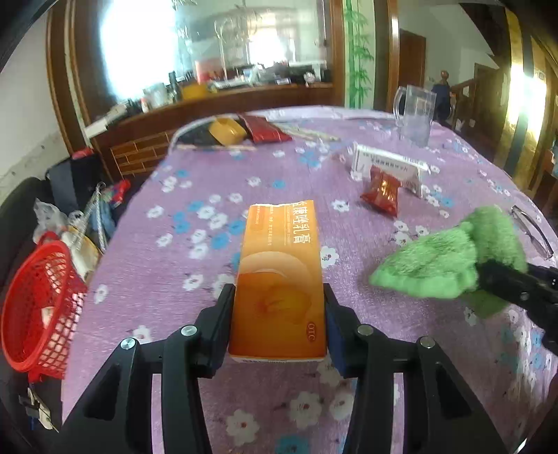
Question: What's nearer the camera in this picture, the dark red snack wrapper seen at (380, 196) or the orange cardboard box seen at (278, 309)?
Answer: The orange cardboard box is nearer.

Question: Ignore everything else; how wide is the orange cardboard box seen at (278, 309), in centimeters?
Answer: Something like 4.5 centimeters.

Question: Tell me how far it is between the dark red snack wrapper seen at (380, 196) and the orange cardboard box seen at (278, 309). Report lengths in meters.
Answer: About 0.193 meters.

